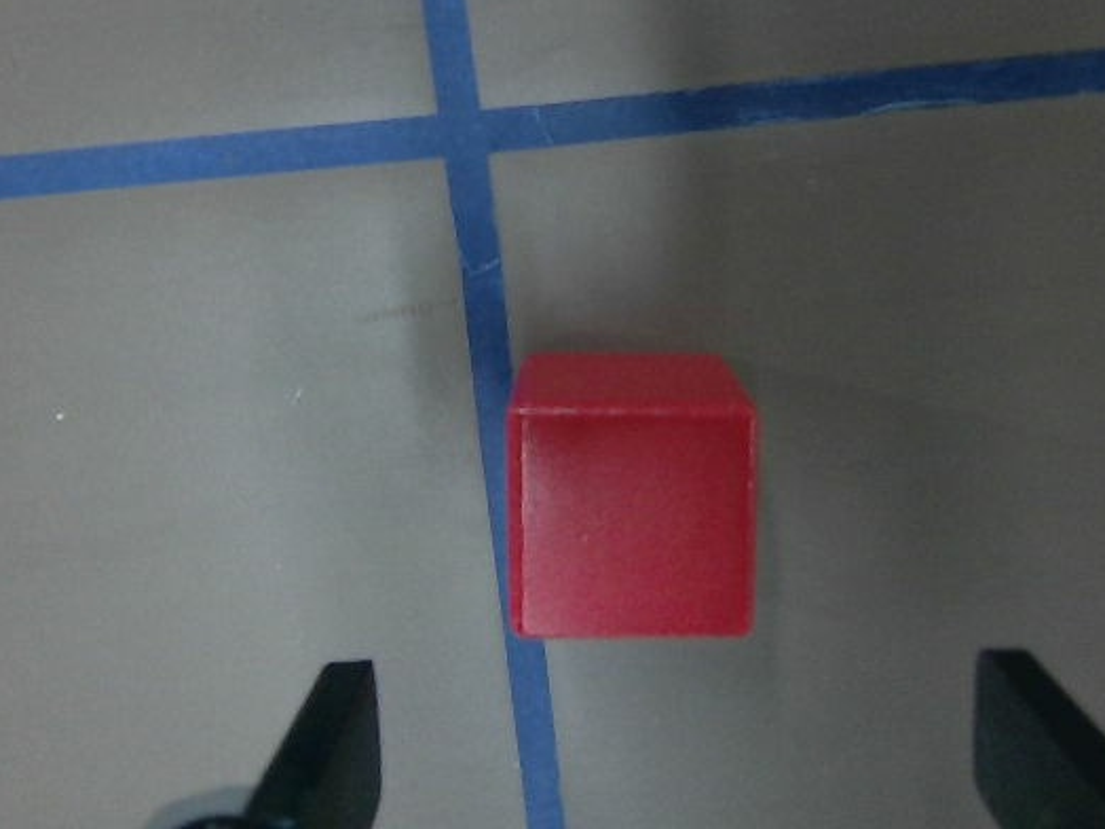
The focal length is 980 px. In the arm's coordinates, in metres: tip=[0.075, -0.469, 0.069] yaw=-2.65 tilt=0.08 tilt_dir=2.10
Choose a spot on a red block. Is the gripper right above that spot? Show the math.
Red block: pixel (630, 495)
Going straight down, the gripper lands at: (659, 613)
Error right in the image ≈ -0.006 m
Error up in the image ≈ 0.023 m
Image right, in the arm's axes = (cos(yaw), sin(yaw)) = (cos(-2.65), sin(-2.65)) = (-0.882, -0.472)
Image up, in the arm's axes = (-sin(yaw), cos(yaw)) = (0.472, -0.882)
Move = error right × image right + error up × image up = -0.006 × (-0.882, -0.472) + 0.023 × (0.472, -0.882) = (0.016, -0.017) m
New position = tip + move = (0.075, -0.469) + (0.016, -0.017) = (0.091, -0.486) m
Distance to move = √(0.016² + (-0.017)²) = 0.023 m
Lined up (within 0.02 m)? 0.023 ≥ 0.02, so no
